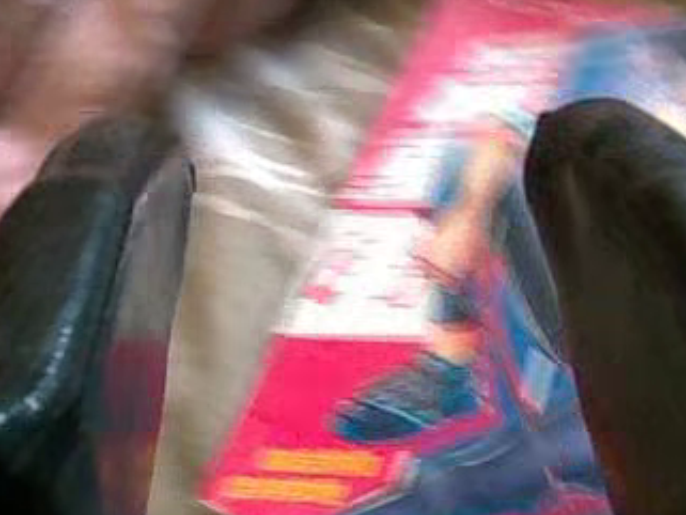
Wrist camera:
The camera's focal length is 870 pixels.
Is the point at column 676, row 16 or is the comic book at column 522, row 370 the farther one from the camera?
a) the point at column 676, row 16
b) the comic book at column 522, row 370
a
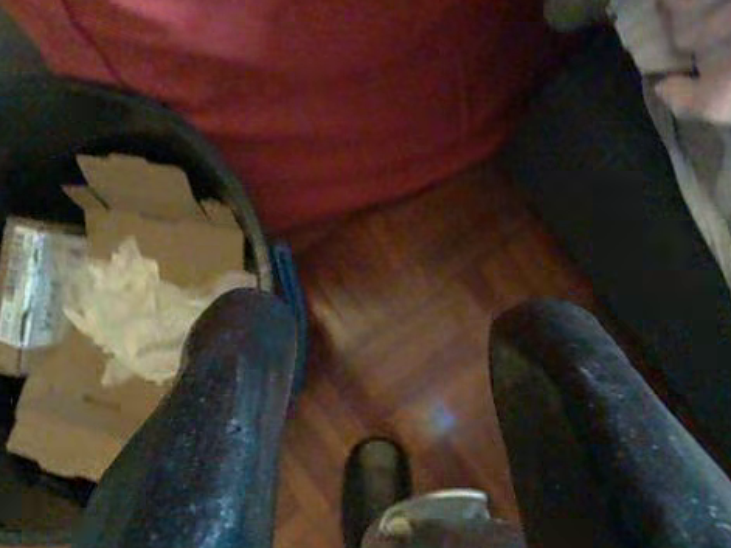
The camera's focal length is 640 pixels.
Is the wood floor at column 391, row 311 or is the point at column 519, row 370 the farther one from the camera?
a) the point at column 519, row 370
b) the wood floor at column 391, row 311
b
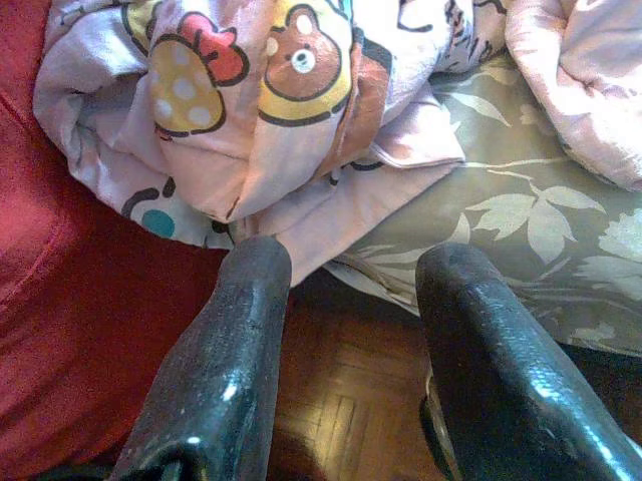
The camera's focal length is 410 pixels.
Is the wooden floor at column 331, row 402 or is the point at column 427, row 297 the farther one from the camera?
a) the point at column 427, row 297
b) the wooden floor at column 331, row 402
b
